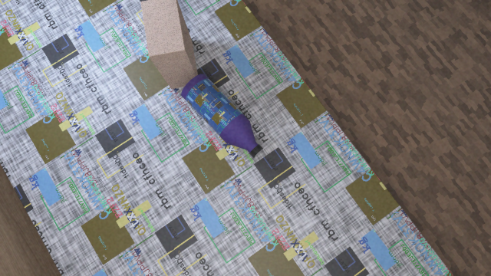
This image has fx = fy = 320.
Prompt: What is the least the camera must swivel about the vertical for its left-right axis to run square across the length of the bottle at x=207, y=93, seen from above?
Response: 41°

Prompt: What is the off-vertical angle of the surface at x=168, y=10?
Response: 90°

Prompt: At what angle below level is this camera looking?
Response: 79°

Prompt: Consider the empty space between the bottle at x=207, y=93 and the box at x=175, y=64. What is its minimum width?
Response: 0.7 cm

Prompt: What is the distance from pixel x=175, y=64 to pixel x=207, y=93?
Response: 8.9 cm

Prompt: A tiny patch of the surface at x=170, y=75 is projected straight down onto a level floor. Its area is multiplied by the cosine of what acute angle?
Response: 90°

